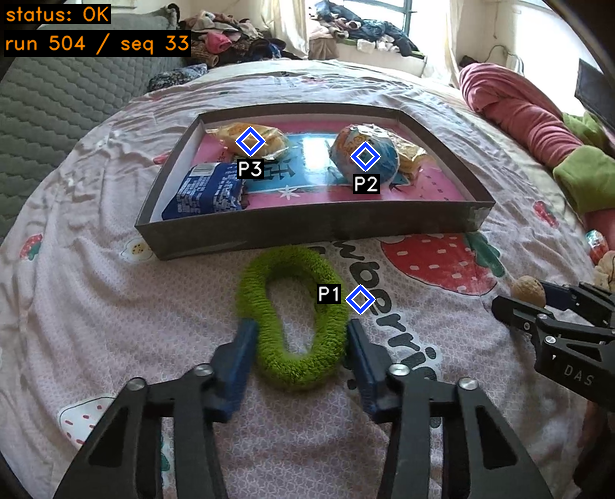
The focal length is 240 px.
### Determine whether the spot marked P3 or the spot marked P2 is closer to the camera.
spot marked P2

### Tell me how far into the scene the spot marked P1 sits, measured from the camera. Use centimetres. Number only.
14.1

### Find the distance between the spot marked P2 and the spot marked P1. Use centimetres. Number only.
10.8

